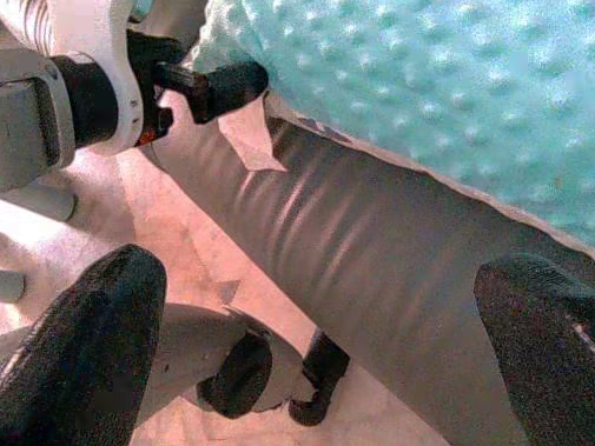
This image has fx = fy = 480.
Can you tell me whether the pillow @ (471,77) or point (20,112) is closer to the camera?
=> the pillow @ (471,77)
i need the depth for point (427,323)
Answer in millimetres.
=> 283 millimeters
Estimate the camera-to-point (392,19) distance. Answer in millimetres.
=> 200 millimeters
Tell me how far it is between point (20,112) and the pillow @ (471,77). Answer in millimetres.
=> 194 millimeters
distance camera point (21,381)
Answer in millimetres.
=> 59 millimeters
